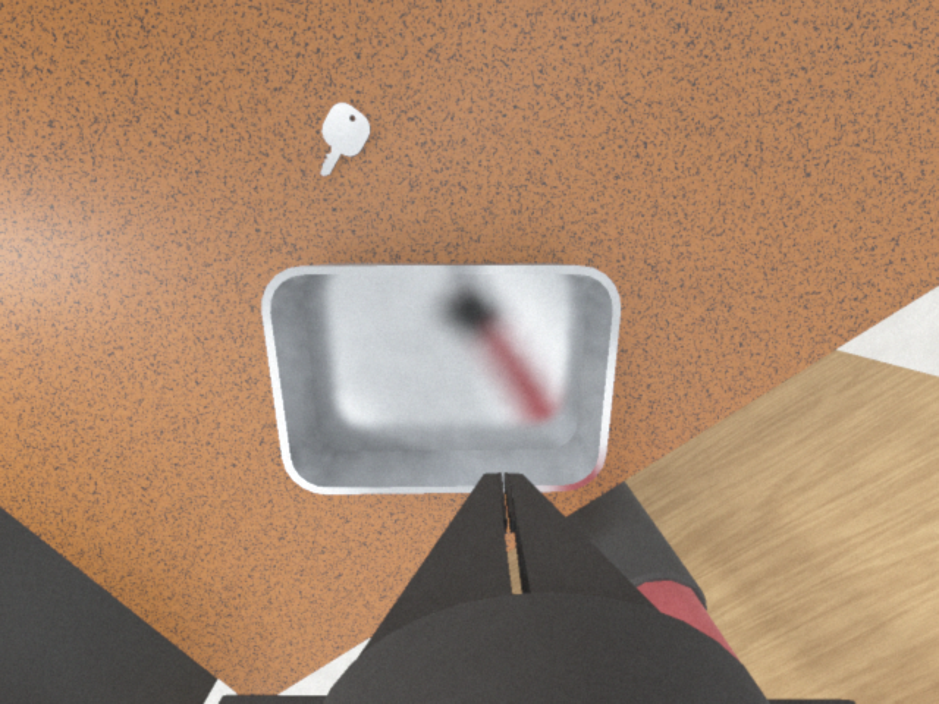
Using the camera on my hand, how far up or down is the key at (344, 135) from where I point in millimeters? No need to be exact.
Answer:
145 mm up
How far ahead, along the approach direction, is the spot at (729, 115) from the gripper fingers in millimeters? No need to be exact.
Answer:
163 mm
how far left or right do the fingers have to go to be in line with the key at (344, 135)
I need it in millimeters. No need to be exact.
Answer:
93 mm left
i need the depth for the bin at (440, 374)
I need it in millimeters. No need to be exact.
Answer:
282 mm
